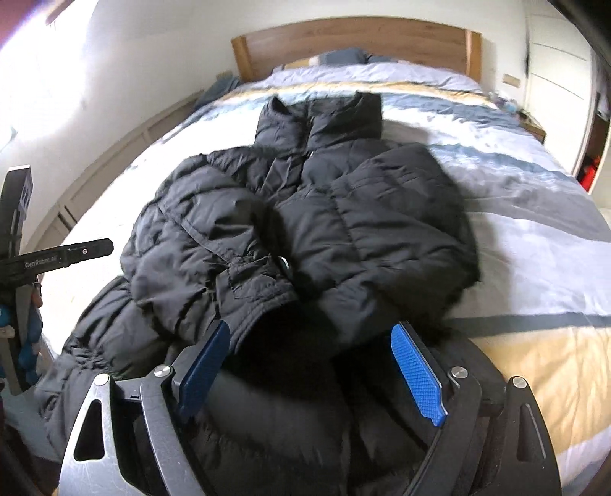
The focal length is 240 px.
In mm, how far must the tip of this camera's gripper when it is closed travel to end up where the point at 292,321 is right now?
27

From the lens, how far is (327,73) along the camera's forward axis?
1.07 metres

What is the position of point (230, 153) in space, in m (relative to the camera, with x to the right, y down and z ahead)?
(-0.155, -0.205, 0.403)

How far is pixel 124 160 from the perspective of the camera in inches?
41.70

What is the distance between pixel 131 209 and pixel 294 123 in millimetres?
461

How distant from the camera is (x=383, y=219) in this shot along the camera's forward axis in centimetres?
19.0

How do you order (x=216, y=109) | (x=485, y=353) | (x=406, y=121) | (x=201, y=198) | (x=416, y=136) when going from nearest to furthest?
(x=485, y=353), (x=201, y=198), (x=416, y=136), (x=406, y=121), (x=216, y=109)

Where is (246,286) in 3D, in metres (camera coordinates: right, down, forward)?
(-0.044, 0.018, 0.157)

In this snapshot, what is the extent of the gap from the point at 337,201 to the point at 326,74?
1.36 m

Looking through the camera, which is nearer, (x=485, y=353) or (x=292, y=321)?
(x=292, y=321)

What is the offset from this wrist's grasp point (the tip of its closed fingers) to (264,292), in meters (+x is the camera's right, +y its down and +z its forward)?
(-0.031, -0.016, 0.021)

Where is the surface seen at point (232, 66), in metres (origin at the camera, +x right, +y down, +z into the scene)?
(-0.635, -1.570, 1.345)

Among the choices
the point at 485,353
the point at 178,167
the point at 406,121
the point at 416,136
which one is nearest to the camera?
the point at 485,353

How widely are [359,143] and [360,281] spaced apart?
291mm

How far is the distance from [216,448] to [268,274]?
14.0 cm

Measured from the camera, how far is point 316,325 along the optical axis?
15.2 centimetres

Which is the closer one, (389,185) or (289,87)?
(389,185)

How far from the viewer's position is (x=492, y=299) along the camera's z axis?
0.21 metres

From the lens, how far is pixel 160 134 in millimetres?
1284

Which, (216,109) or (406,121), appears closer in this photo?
(406,121)

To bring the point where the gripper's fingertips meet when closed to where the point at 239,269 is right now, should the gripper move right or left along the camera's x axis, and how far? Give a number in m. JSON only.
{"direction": "left", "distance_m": 0.053}

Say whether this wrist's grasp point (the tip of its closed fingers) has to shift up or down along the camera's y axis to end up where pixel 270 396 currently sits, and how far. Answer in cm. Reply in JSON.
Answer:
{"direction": "down", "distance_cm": 5.9}

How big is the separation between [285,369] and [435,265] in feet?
0.45

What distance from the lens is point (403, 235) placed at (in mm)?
180

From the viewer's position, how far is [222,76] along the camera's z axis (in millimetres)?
1421

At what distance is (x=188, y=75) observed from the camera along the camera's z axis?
1.30 metres

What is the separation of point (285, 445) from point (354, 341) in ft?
0.29
